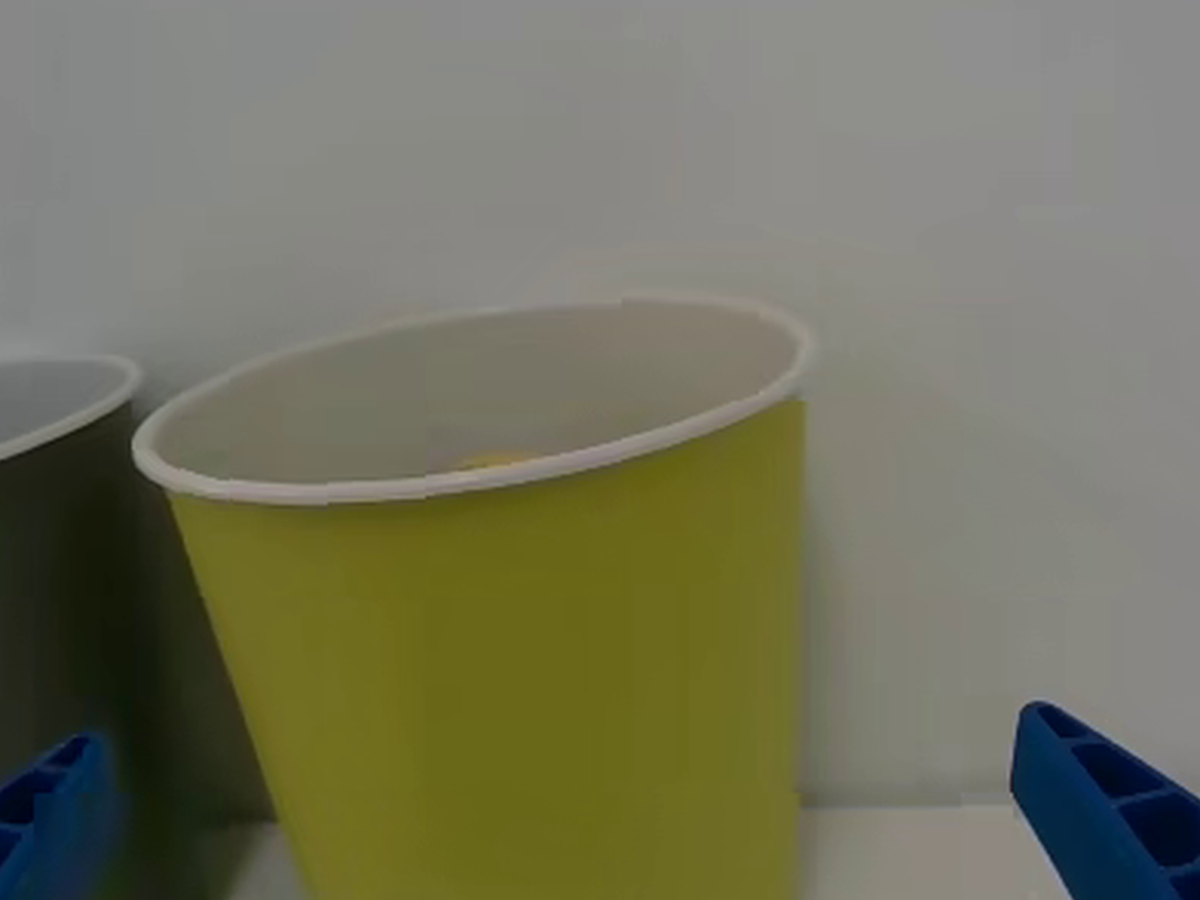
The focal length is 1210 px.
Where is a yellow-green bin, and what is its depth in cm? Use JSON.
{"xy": [518, 684], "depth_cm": 30.0}
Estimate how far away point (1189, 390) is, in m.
0.442
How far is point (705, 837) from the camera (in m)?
0.334
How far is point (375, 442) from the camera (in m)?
0.465
